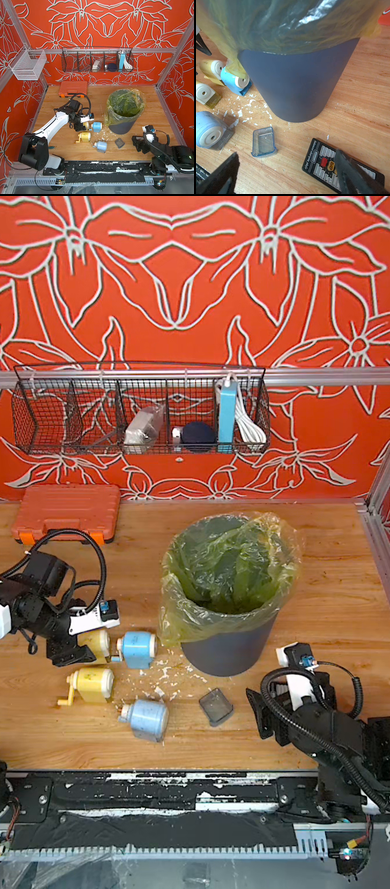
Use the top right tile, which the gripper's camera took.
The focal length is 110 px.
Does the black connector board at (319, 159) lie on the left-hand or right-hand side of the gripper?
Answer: right
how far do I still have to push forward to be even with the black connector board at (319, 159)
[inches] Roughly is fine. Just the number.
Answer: 3
